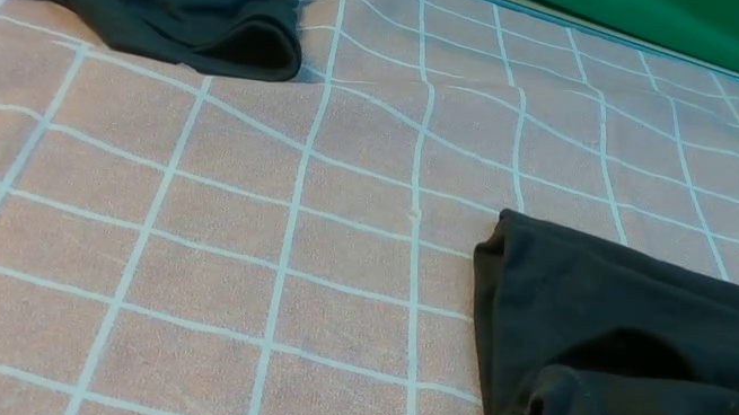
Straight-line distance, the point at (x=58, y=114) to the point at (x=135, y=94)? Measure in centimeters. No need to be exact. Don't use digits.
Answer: four centimetres
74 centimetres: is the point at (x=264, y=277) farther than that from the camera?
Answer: no
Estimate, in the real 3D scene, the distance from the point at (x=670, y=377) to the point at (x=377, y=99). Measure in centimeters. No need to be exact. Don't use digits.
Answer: twenty-one centimetres
